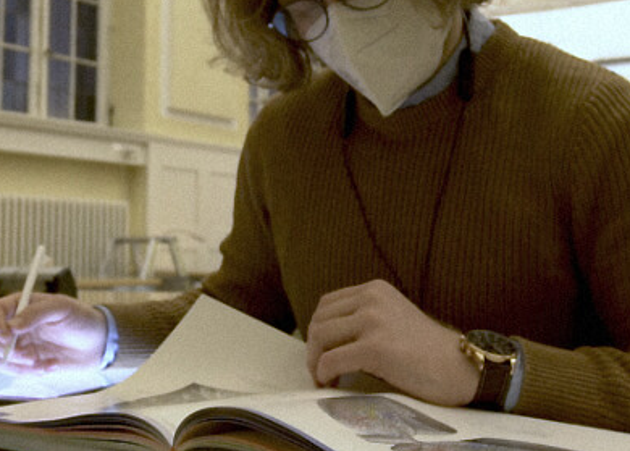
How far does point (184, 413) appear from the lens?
64 cm

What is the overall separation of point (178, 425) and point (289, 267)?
633 mm

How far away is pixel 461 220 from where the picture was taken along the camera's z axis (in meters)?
1.08

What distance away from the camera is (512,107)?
108 centimetres

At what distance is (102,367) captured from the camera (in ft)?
3.75

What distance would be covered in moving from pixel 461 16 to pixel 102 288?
2.70 meters

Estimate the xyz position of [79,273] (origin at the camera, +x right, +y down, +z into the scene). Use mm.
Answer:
(-1267, 259, 4989)

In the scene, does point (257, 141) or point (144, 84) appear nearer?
point (257, 141)

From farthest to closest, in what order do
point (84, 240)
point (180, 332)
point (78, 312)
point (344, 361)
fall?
point (84, 240) → point (78, 312) → point (180, 332) → point (344, 361)

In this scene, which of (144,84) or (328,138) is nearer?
(328,138)

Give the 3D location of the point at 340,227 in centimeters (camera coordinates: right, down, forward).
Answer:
(3, 0, 118)

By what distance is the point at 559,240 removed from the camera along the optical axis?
3.34 feet

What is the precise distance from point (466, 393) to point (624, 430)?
155mm

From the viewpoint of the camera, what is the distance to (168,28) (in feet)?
17.9

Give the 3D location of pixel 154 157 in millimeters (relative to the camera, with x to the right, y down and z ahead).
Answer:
(-928, -392, 5302)

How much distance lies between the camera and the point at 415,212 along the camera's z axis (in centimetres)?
112

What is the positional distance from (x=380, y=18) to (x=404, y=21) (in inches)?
1.2

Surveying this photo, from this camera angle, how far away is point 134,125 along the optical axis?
5334 mm

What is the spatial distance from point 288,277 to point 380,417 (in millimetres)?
599

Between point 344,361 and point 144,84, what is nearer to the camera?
point 344,361

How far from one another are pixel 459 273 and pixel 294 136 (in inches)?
13.4

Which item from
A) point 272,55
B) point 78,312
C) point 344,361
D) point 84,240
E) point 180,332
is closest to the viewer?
point 344,361

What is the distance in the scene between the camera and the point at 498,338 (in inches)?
31.6
